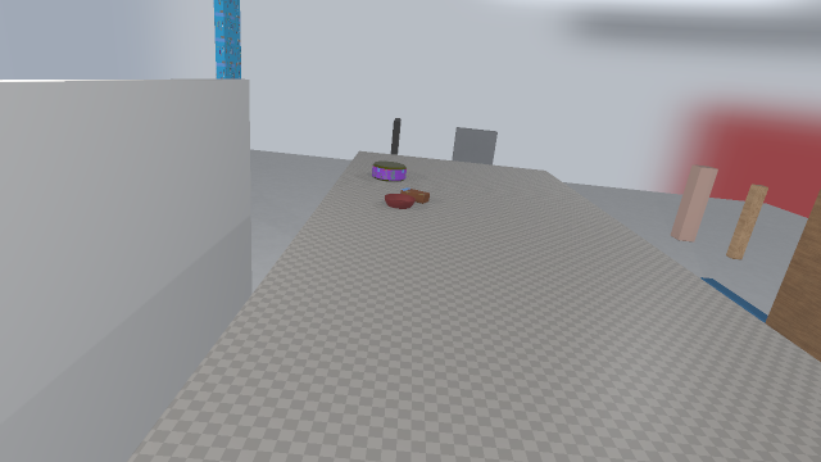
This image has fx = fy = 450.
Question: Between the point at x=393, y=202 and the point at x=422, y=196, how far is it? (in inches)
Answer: 3.3

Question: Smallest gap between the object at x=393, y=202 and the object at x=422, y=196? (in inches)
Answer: 0.7

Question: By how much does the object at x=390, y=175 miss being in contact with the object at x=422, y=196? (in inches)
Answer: 4.9

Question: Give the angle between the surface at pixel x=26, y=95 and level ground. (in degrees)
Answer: 90

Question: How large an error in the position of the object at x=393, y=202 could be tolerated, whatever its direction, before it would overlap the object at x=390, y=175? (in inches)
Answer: 6.7

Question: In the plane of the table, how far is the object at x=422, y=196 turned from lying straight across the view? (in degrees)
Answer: 30

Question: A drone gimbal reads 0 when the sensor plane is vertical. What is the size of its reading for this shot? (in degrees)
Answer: 19

